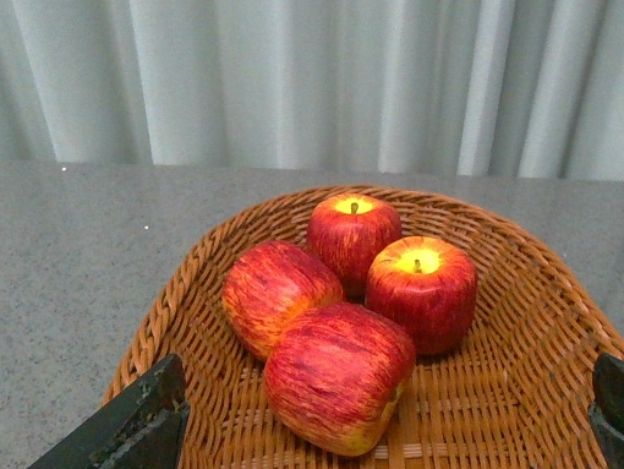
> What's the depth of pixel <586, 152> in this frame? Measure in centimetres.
62.6 centimetres
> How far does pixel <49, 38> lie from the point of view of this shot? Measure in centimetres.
58.7 centimetres
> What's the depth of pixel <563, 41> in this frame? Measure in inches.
21.5 inches
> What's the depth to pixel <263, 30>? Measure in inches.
22.6 inches
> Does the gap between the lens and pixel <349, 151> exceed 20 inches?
yes
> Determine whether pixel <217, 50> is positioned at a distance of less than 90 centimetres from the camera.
yes
